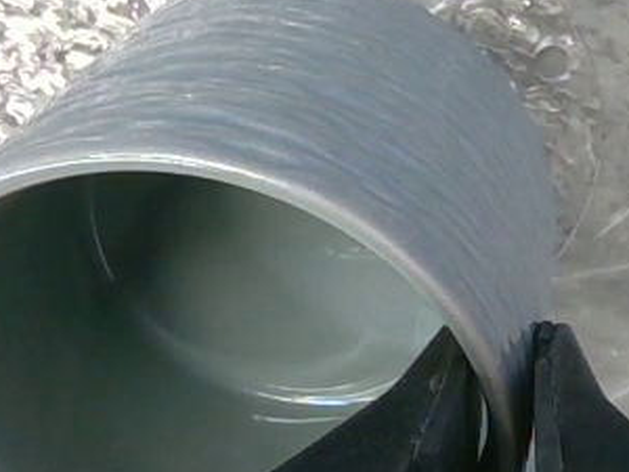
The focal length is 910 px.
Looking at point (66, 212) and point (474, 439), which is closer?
point (474, 439)

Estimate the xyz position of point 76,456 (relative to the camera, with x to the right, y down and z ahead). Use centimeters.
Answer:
(-4.0, 3.8, 17.3)

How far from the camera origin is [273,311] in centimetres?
20.1

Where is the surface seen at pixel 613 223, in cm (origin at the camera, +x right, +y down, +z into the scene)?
(8.3, -0.3, 24.6)

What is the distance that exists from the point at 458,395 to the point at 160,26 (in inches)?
3.19

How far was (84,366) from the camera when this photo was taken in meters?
0.182

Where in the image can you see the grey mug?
(246, 206)

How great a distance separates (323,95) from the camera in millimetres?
129

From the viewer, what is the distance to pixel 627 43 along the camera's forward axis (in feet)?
0.740

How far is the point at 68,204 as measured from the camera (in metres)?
0.180

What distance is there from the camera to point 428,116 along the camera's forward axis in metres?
0.140

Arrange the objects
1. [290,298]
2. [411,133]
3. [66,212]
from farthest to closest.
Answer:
[290,298] > [66,212] > [411,133]

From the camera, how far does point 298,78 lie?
13.2 centimetres

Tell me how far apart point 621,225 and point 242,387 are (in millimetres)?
115

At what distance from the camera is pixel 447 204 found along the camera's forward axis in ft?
0.409

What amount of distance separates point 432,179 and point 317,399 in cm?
8.7

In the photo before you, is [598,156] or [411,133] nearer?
[411,133]

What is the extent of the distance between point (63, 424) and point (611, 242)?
149 millimetres
